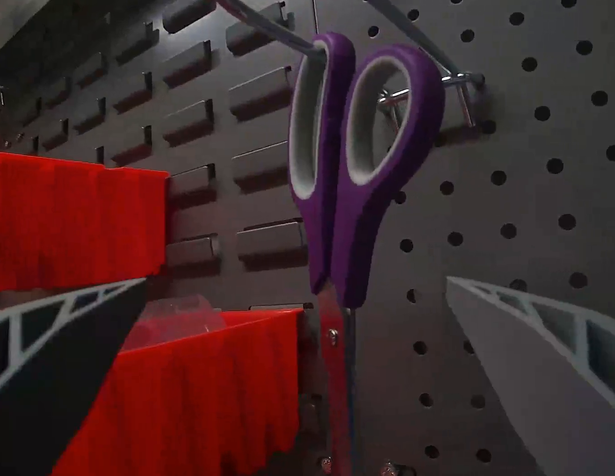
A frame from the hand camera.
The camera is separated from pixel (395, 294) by 9.1 inches.
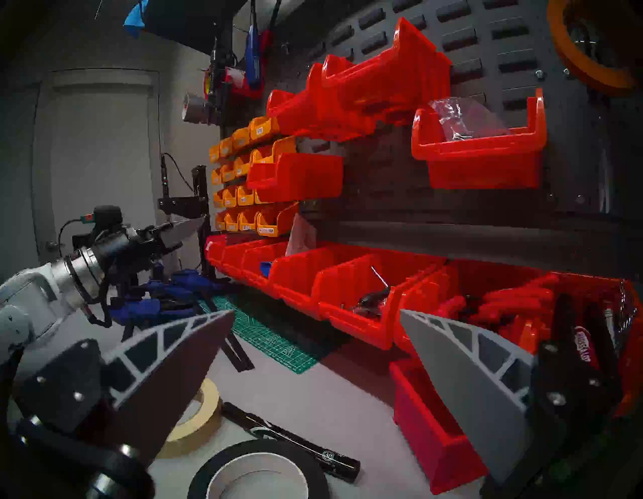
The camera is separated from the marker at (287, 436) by 8.6 inches.
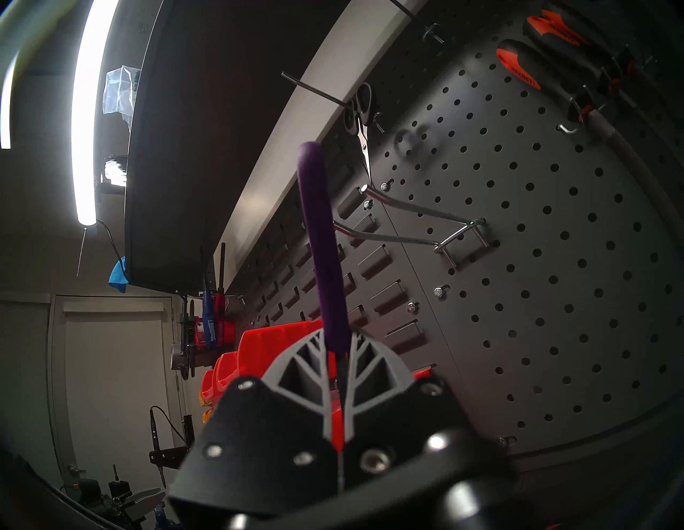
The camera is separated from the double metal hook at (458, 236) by 9.4 inches.
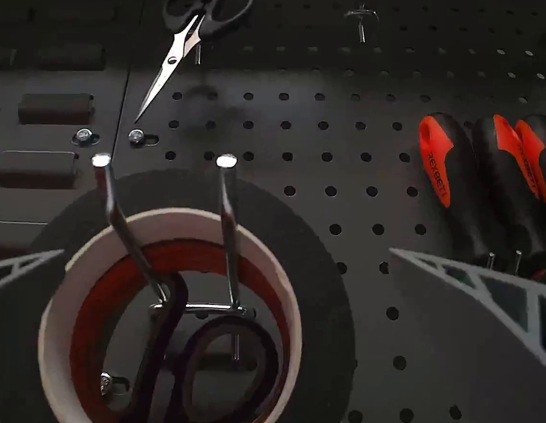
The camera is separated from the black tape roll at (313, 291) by 6.1 inches.
